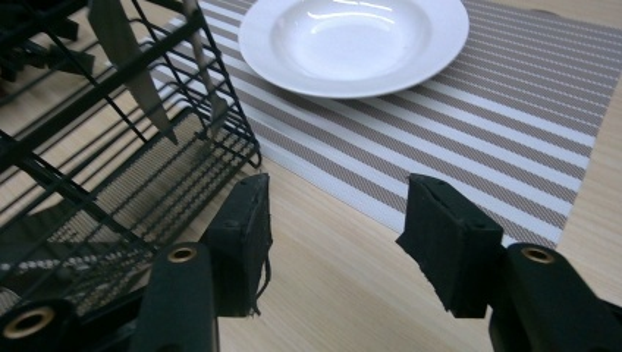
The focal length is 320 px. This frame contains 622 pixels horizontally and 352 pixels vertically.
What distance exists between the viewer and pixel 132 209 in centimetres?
24.4

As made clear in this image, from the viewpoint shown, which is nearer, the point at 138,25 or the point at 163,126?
the point at 163,126

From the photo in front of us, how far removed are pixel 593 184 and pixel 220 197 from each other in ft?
0.874

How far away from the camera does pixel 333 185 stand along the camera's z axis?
0.788ft

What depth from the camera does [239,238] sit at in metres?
0.071

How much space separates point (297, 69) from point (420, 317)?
22.6 centimetres

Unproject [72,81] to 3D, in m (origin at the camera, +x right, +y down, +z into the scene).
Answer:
(-0.262, -0.104, 0.349)

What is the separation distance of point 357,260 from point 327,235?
2.6 cm

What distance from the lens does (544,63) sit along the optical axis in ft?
0.949

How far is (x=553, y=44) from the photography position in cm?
30.2

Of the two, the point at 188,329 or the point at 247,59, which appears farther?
the point at 247,59

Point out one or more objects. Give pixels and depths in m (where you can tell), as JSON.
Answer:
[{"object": "knife blade", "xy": [145, 96], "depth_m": 0.209}, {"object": "plate", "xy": [352, 40], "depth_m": 0.323}, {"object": "rack", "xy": [110, 147]}]

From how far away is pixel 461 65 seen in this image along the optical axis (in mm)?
299

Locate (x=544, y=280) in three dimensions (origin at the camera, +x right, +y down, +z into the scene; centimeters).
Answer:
(4.4, 2.0, 5.9)

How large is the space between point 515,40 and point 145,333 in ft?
1.251

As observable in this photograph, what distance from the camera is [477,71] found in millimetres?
292

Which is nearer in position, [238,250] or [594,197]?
[238,250]

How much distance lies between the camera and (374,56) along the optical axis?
0.306 meters
